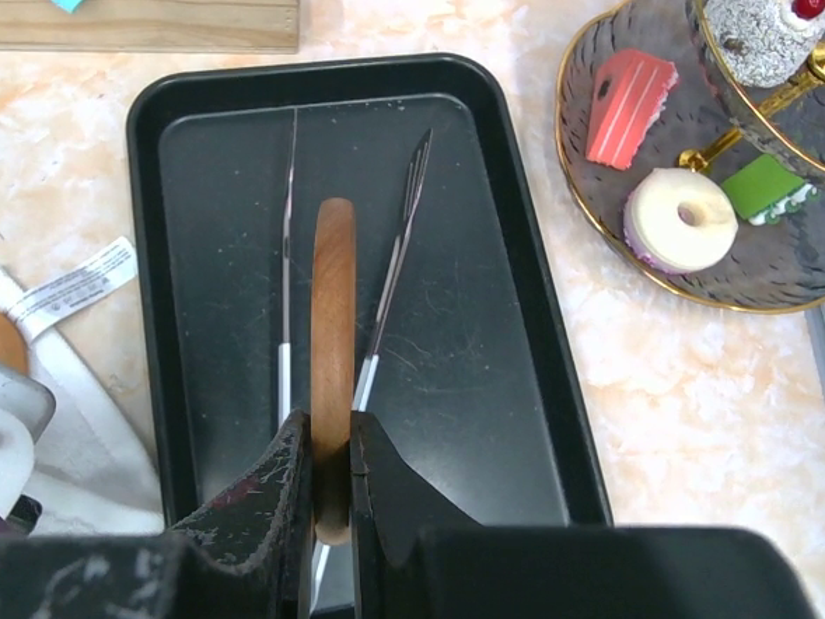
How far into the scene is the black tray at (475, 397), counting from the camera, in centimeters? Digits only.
37.1
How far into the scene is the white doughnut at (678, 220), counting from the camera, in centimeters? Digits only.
37.4
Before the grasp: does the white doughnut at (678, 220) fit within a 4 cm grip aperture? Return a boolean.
false
